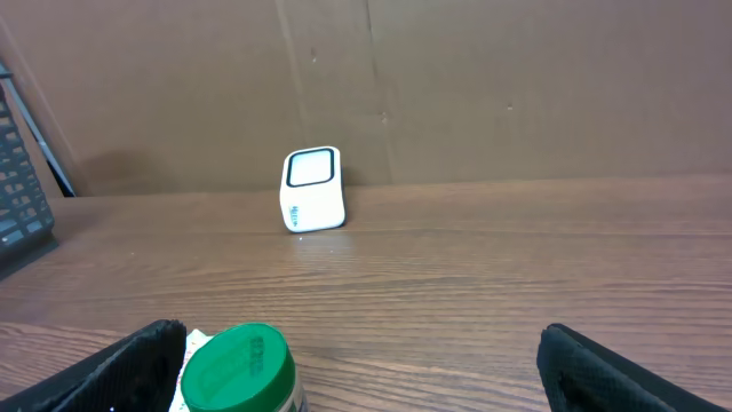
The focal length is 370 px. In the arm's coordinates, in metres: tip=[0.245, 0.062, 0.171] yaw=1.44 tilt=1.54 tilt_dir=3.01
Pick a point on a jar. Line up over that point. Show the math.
Jar: at (240, 378)
Where the gripper would land: below the image
Error right in the image ~ -0.090 m
Error up in the image ~ 0.079 m
Image right, in the arm's axes = (cos(yaw), sin(yaw)) = (cos(1.44), sin(1.44)) = (0.130, 0.991)
Image up, in the arm's axes = (-sin(yaw), cos(yaw)) = (-0.991, 0.130)
Move = error right * image right + error up * image up = -0.090 * (0.130, 0.991) + 0.079 * (-0.991, 0.130) = (-0.090, -0.079) m
Target = tip + move = (0.245, 0.062) + (-0.090, -0.079) = (0.155, -0.017) m
Length of the move = sqrt((-0.090)**2 + (-0.079)**2) = 0.120 m
Lined up to begin with (within 0.02 m)? 0.120 >= 0.02, so no
